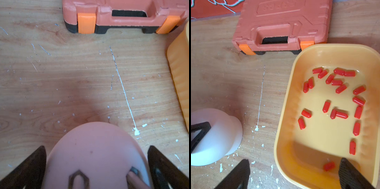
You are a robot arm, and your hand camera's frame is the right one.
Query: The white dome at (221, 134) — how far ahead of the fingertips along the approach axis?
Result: 12.9 cm
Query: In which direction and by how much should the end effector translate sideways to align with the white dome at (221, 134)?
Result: left by 15.9 cm
